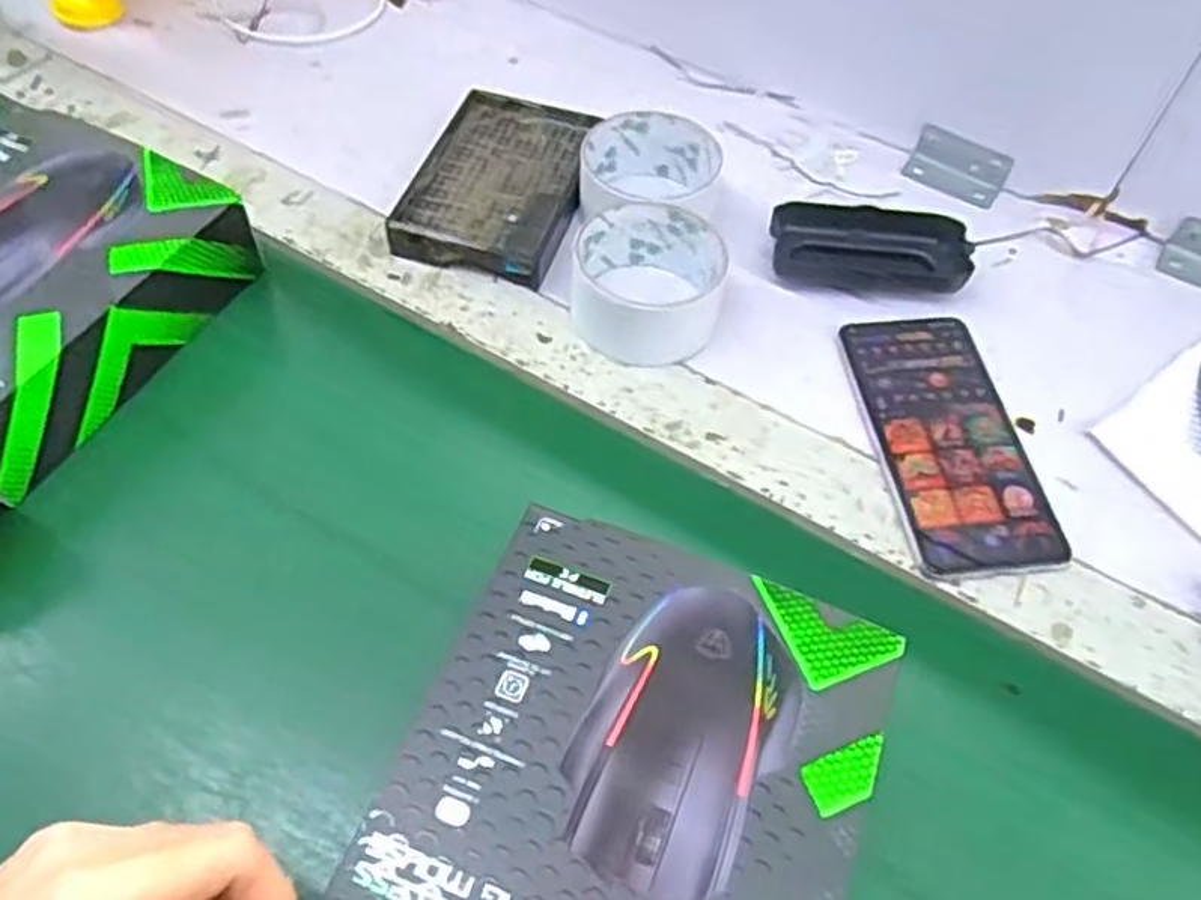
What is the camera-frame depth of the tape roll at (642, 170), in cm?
54.6
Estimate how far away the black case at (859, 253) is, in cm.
53.1
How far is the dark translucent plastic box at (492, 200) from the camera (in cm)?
55.4
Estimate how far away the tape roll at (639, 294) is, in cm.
50.0
